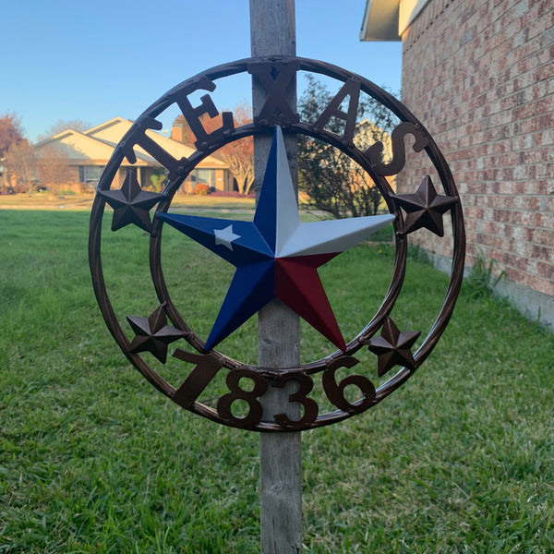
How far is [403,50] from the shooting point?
7.98 m

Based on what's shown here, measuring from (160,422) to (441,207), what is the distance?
2038 mm

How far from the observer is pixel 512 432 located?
2441mm

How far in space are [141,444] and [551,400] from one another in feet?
7.34

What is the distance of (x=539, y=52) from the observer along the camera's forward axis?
3748mm

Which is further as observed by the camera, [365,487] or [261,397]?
[365,487]

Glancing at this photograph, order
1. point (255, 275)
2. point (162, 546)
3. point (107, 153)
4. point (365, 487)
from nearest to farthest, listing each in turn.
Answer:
point (255, 275), point (162, 546), point (365, 487), point (107, 153)

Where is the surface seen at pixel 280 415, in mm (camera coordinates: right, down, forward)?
(9, 395, 1397)

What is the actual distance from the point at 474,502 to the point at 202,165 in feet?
85.7

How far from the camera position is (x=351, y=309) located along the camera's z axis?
14.9ft

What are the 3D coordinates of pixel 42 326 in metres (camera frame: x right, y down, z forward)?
(-1.93, 0.41, 4.05)

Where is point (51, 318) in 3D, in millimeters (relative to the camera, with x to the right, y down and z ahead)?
(-1941, 353, 4227)

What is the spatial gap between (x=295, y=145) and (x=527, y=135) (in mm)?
3295

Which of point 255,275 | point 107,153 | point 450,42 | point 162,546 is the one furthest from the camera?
point 107,153

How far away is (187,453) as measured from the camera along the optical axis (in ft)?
8.01

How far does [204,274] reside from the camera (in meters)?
6.45

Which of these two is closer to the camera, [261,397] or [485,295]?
[261,397]

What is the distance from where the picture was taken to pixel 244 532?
6.54ft

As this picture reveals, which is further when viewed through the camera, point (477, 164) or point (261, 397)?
point (477, 164)

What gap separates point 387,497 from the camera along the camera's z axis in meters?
2.16

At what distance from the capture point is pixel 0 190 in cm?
2723

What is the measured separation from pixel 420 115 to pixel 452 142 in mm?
1540

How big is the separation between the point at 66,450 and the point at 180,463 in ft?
1.91
